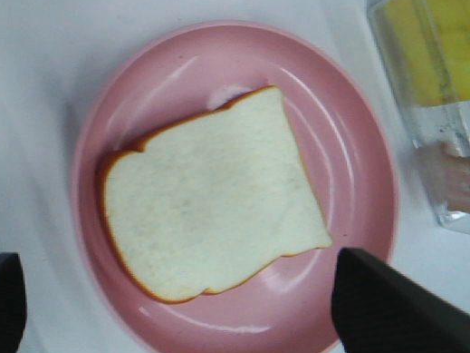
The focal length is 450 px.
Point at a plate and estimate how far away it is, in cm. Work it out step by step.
Location: (263, 328)
Endpoints: (141, 339), (322, 52)
Apparent span = sqrt((322 - 141)^2 + (339 - 52)^2) = 339 px
Actual span ≈ 20.0 cm
Depth = focal length * actual span / apparent span = 450 * 20.0 / 339 = 26.5 cm
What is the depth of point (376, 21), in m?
0.335
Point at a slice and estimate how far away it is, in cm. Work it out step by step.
Location: (209, 198)
Endpoints: (113, 242), (301, 165)
Apparent span = sqrt((301 - 113)^2 + (242 - 165)^2) = 203 px
Actual span ≈ 12.4 cm
Depth = focal length * actual span / apparent span = 450 * 12.4 / 203 = 27.5 cm
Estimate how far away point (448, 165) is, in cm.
32.0
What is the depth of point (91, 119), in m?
0.239
